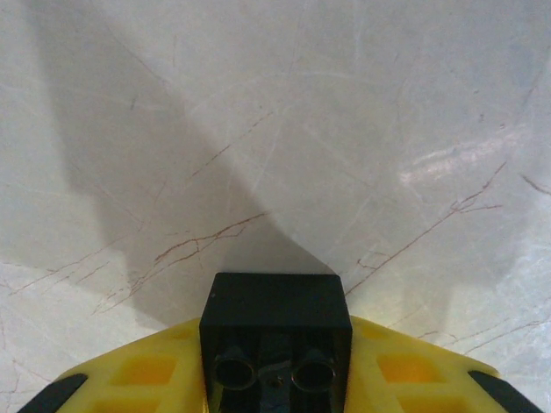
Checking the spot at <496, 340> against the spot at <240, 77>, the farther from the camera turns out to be the spot at <496, 340>.
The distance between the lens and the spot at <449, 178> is 75 mm.
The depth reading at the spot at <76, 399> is 55 mm.
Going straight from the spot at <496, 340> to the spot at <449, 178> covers 50 mm.
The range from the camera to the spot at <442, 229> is 80 mm.
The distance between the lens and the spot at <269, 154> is 76 mm.
